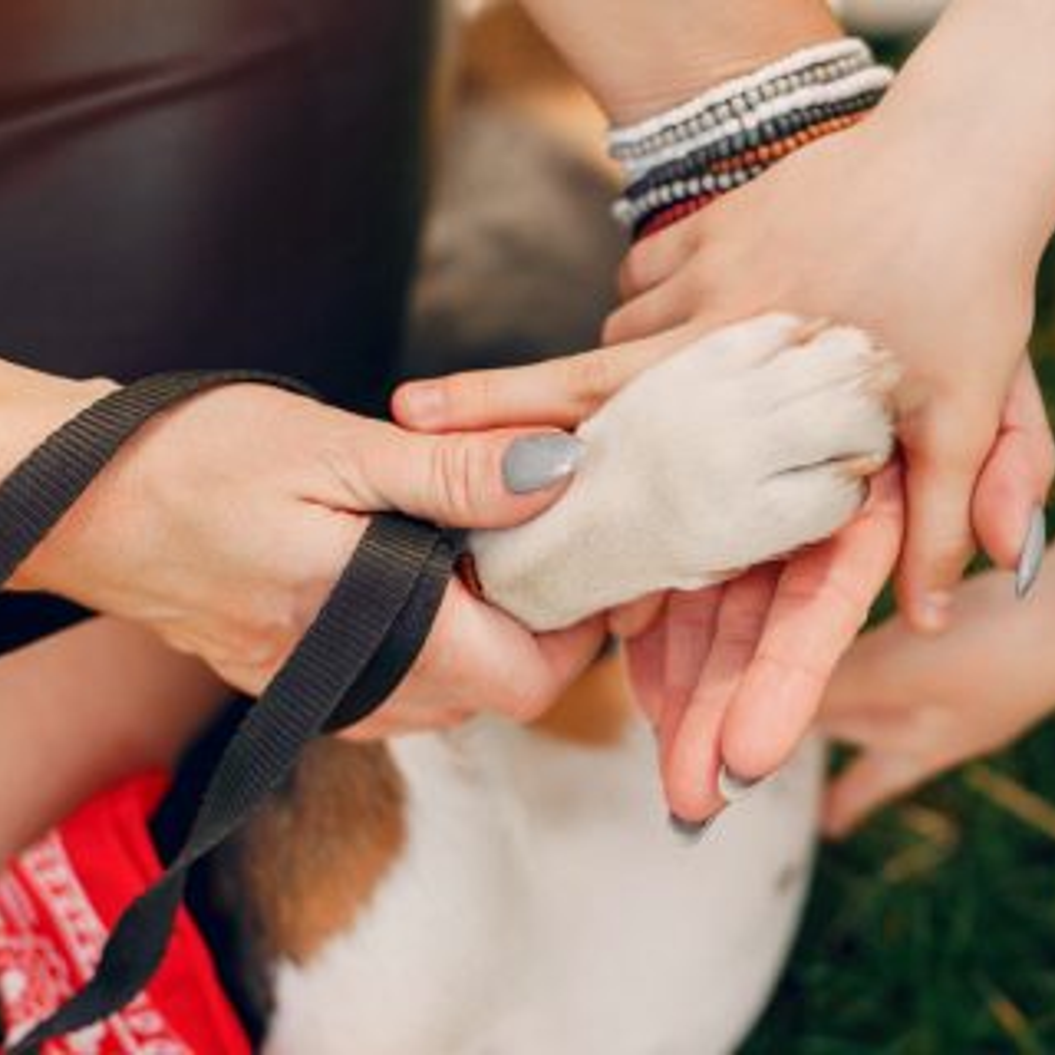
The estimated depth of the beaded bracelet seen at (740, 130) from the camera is 72 cm.
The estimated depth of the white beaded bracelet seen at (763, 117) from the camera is 72 cm.
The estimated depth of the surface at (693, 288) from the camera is 71 cm.
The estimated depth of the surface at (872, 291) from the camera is 69 cm.
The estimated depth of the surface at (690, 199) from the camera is 73 cm.
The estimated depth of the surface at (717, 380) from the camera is 64 cm.
